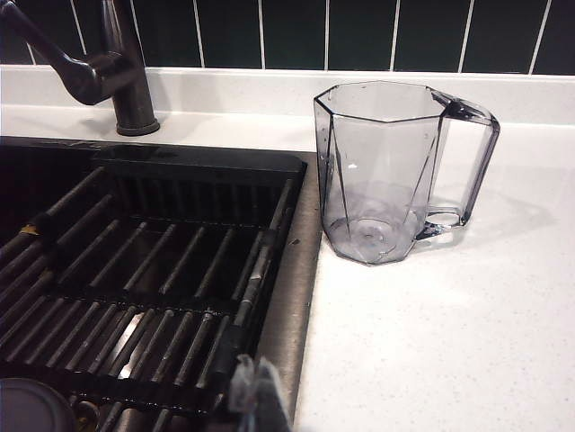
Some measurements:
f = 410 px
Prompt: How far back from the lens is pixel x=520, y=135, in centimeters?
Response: Somewhere near 46.1 cm.

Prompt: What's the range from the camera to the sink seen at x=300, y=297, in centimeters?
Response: About 24.0 cm.

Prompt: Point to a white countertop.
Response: x=448, y=341

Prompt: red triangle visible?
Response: No

